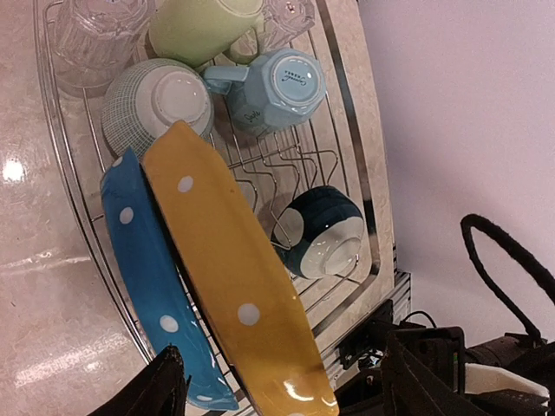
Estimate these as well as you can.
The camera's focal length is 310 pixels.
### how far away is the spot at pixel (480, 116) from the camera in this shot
It's 51.2 centimetres away.

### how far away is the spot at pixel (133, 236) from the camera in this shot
It's 12.3 centimetres away.

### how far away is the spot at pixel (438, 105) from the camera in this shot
It's 57.4 centimetres away.

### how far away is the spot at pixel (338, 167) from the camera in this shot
It's 50.8 centimetres away.

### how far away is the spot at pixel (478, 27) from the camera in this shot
It's 45.5 centimetres away.

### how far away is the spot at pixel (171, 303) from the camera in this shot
It's 11.8 centimetres away.

